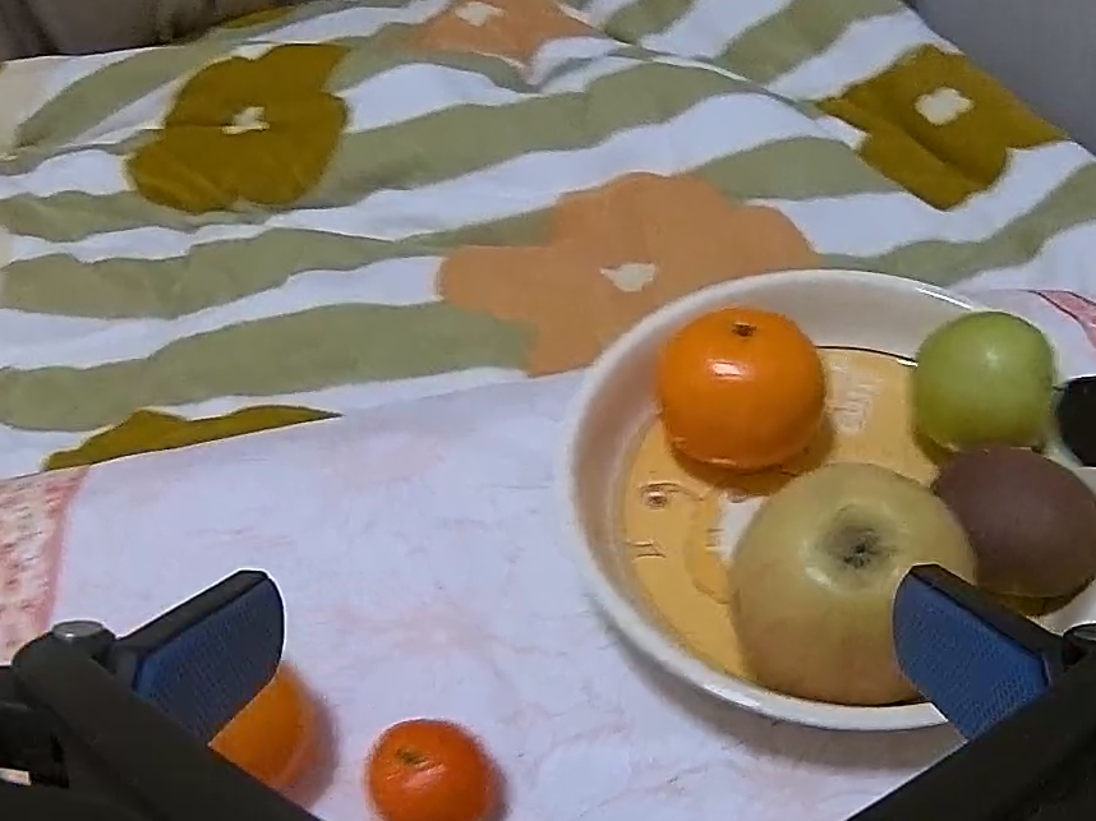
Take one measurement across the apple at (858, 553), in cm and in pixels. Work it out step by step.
Physical span ≈ 6.9 cm
Endpoints: (787, 692), (900, 475)
Apparent span = √((900 - 787)² + (692 - 475)²) = 245 px
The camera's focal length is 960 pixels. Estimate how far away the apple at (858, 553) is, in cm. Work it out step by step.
Distance = focal length · physical span / apparent span = 960 · 6.9 / 245 = 27.0 cm
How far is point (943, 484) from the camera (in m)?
0.29
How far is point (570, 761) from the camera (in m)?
0.27
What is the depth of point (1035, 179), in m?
0.73
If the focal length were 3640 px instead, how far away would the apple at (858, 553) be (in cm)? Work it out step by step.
Distance = focal length · physical span / apparent span = 3640 · 6.9 / 245 = 102.5 cm
